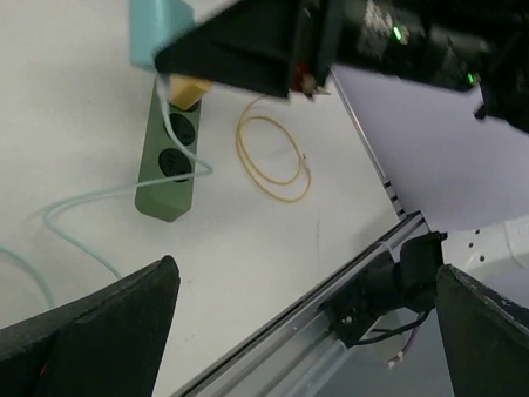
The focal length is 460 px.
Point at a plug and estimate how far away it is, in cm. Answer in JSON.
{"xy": [160, 15], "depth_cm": 25.9}
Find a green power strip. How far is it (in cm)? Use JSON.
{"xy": [165, 202], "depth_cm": 43.6}
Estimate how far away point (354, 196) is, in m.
0.754
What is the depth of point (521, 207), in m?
0.806
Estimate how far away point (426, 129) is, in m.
0.851
